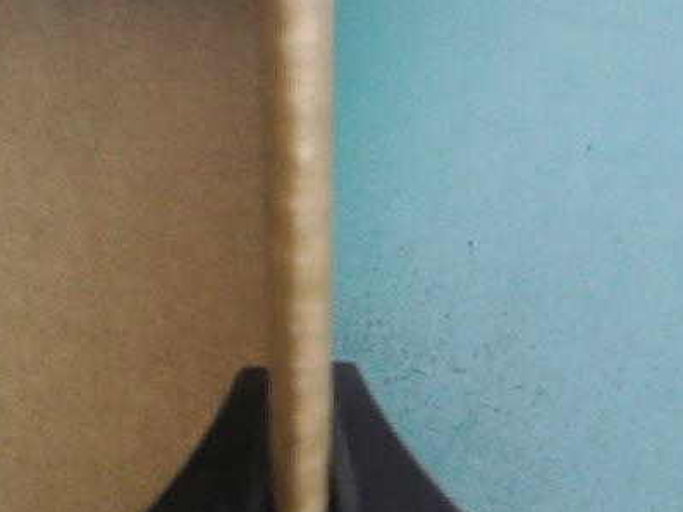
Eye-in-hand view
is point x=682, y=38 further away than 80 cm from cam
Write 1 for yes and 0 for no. 0
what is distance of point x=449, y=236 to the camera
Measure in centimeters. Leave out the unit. 46.4
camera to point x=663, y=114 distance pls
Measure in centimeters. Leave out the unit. 48.2
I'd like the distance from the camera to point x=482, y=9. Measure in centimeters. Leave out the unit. 51.8
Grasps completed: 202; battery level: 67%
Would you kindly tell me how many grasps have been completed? 202 grasps have been completed.
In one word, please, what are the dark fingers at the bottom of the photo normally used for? Gripping
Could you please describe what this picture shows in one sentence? A close-up view shows a blurry tan vertical edge between a brown, cardboard-like surface on the left and a light blue surface on the right, with dark gripper fingers at the bottom.
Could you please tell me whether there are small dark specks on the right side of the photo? Yes, there are small dark specks on the right side.
